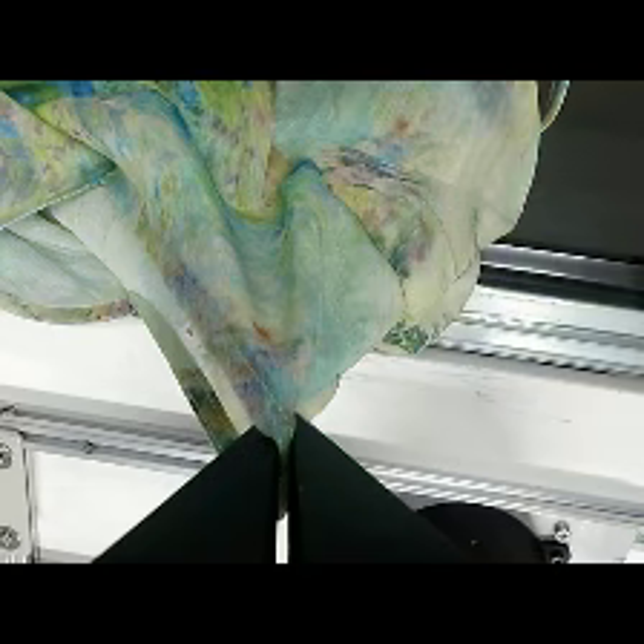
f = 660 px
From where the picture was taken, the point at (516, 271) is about 34 centimeters away.
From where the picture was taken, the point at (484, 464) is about 40 centimeters away.
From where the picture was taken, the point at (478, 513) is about 41 centimeters away.
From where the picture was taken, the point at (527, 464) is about 39 centimeters away.
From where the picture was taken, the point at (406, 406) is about 39 centimeters away.
